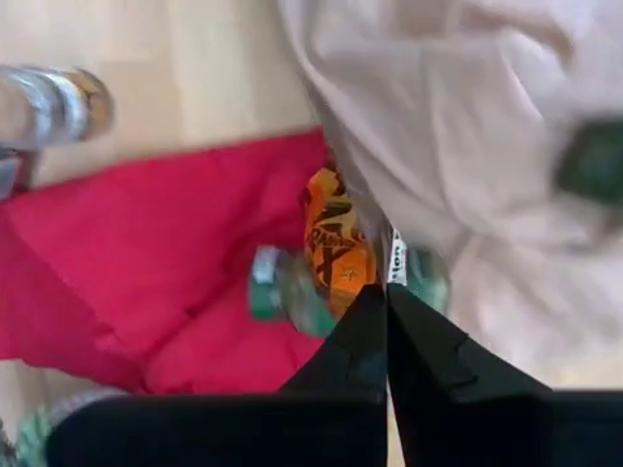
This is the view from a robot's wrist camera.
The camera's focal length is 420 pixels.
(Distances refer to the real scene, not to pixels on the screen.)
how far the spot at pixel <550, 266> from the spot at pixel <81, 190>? about 0.267 m
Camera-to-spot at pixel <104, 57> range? about 0.255 m
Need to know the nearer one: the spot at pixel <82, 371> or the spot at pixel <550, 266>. the spot at pixel <550, 266>
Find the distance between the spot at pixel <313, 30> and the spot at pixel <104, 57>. about 0.127 m
